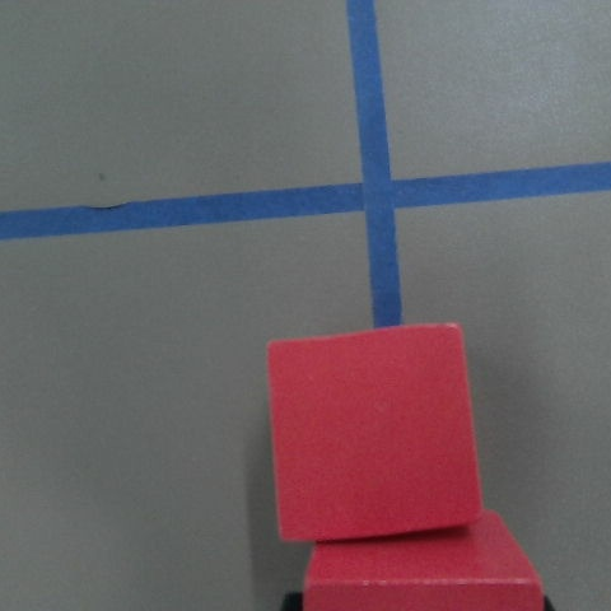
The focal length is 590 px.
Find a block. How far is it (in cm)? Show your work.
Location: (374, 439)
Edge pixels: (360, 333), (382, 535)
Apparent size = sqrt((382 - 360)^2 + (535 - 333)^2) = 203 px
Physical size ≈ 5.0 cm
Distance = focal length * physical size / apparent size = 590 * 5.0 / 203 = 14.5 cm
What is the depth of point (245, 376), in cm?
19.9
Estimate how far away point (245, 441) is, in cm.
19.7
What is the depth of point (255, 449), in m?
0.196
